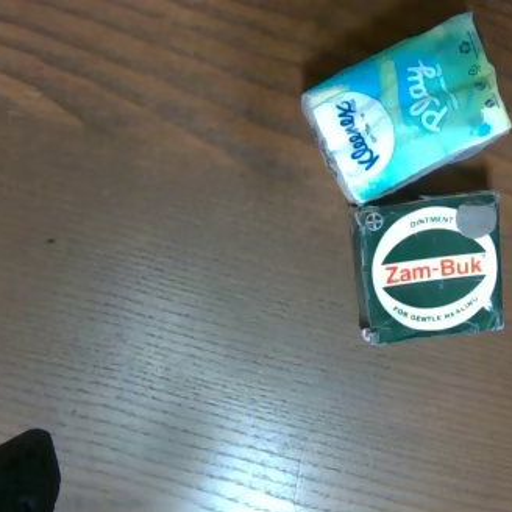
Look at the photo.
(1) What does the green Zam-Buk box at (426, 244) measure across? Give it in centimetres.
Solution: Looks like 6.3 centimetres.
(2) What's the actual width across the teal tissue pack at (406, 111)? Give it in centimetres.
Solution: Roughly 5.0 centimetres.
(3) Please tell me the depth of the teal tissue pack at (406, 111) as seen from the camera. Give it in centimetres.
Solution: I'd estimate 20.2 centimetres.
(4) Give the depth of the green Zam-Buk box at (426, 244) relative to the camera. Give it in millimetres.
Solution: Close to 222 millimetres.
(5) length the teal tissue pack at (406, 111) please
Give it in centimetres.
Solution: That's around 7.5 centimetres.
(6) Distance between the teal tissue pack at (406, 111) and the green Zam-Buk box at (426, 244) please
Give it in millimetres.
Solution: It comes to 57 millimetres.
